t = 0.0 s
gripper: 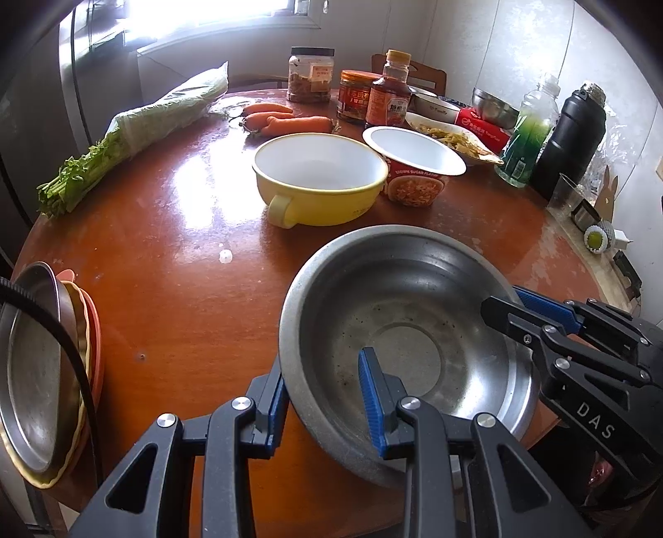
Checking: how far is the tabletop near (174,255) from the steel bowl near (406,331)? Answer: About 0.182 metres apart.
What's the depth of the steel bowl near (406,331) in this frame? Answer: I'd say 0.156 metres.
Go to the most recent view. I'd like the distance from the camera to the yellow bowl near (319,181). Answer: Around 0.233 metres.
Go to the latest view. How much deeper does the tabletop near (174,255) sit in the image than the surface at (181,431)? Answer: Something like 0.113 metres.
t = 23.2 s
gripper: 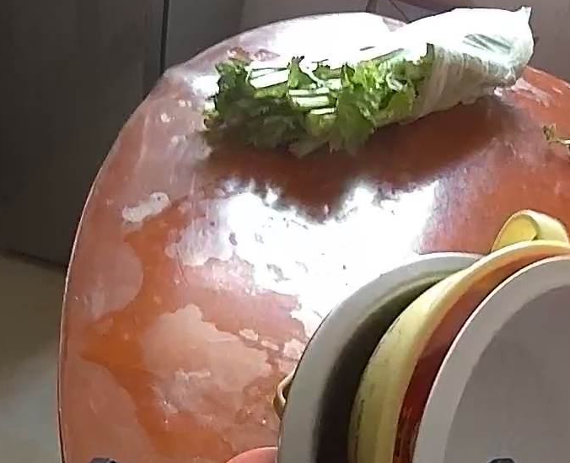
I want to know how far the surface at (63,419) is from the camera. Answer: The depth is 0.189 metres.
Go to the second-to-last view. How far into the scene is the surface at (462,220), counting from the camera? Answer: It's roughly 0.243 metres from the lens.
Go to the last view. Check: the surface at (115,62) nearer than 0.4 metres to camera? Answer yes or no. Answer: No.
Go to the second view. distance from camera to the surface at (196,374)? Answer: Maybe 0.217 metres.
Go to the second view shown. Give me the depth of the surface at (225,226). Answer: Close to 0.297 metres.
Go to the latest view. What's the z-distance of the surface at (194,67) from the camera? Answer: I'd say 0.465 metres.
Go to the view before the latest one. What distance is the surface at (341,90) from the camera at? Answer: 0.345 metres or so.
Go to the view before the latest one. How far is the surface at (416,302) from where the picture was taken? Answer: About 0.162 metres.
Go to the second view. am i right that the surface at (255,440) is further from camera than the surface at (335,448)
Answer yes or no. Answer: Yes.
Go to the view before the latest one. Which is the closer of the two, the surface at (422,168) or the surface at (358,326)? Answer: Closer: the surface at (358,326)
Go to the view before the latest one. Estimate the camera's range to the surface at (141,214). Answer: Close to 0.201 metres.
